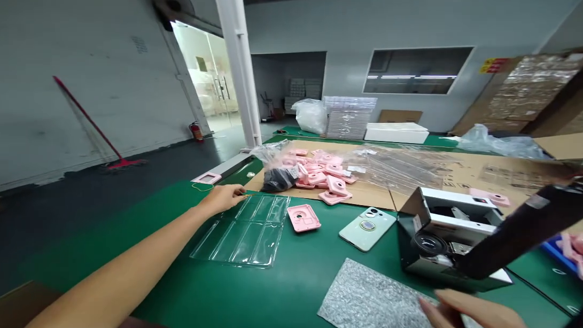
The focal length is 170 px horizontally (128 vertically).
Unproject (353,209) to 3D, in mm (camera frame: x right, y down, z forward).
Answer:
(193, 190, 490)

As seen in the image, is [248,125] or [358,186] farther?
[248,125]

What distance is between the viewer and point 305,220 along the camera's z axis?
420 mm

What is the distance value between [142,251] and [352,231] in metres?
0.420

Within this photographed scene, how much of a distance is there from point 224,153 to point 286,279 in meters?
4.605

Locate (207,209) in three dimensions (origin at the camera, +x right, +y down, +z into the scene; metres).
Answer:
(-0.186, 0.136, 0.369)

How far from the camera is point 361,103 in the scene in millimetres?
1090

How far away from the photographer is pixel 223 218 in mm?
450

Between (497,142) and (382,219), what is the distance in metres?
1.197

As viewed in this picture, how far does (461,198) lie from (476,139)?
1.129m

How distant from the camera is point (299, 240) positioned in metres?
0.373

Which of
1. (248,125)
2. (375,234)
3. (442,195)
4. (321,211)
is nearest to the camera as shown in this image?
(442,195)

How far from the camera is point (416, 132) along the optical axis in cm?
112.7

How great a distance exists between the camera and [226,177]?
2.378 ft

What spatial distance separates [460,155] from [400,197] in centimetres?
75.3

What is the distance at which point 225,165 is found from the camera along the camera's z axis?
0.867m

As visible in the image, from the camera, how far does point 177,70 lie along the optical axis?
9.585 feet

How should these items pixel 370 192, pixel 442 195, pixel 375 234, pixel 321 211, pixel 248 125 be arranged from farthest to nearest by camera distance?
1. pixel 248 125
2. pixel 370 192
3. pixel 321 211
4. pixel 375 234
5. pixel 442 195

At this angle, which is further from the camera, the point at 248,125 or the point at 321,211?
the point at 248,125

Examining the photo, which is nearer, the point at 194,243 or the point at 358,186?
the point at 194,243

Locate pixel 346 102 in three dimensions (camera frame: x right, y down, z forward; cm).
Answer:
(35.3, -51.1, 109.2)

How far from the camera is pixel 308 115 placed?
1399 millimetres

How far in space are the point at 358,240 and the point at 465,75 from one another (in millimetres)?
5877
